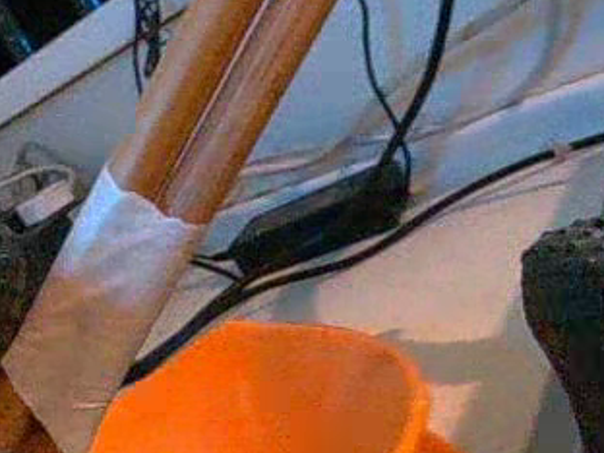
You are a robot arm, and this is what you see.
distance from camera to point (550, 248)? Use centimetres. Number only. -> 9.9
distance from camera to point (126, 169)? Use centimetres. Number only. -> 9.8
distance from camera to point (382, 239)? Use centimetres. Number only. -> 51.5
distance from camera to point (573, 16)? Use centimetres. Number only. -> 45.0
